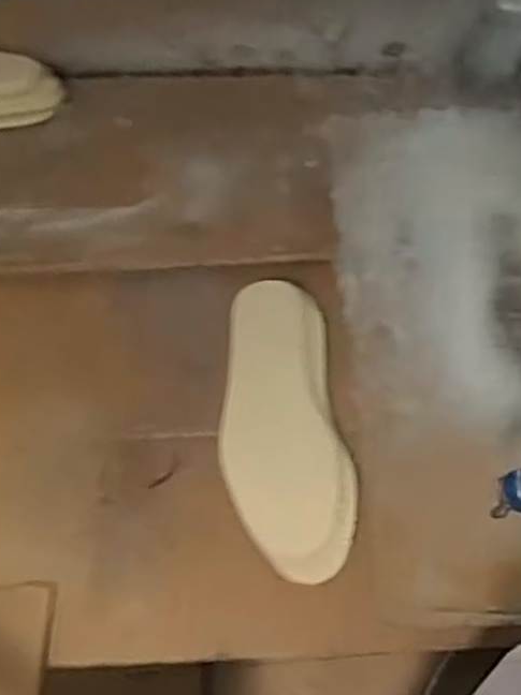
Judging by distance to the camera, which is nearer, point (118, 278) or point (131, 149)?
point (118, 278)

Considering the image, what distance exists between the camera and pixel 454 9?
0.879 m

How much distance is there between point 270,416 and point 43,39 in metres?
0.621

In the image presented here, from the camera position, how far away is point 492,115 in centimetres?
85.3

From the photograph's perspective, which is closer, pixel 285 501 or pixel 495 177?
pixel 285 501

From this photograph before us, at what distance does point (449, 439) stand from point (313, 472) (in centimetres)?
13.4

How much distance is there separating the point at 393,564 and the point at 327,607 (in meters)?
0.064

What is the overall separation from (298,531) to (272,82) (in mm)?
603

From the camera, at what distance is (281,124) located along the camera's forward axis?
91.8cm

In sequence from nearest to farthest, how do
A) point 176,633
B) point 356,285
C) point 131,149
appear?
1. point 176,633
2. point 356,285
3. point 131,149

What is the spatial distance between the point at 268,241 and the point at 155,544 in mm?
324

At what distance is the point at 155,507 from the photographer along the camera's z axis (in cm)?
65.3

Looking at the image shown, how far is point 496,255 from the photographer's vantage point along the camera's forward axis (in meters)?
0.756

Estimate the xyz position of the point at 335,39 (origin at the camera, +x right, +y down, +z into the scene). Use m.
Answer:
(0.090, -0.368, 0.919)

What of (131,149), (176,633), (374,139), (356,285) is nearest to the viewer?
(176,633)

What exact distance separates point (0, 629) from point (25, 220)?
16.16 inches

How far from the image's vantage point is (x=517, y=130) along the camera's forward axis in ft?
2.737

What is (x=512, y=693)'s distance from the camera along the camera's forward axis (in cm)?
44.3

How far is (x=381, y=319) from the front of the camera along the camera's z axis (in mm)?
728

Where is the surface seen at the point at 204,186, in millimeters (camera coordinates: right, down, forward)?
(-61, -179, 861)

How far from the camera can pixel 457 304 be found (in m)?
0.734

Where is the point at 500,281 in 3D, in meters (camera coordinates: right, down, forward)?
(0.234, -0.064, 0.742)

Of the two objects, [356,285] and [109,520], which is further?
[356,285]
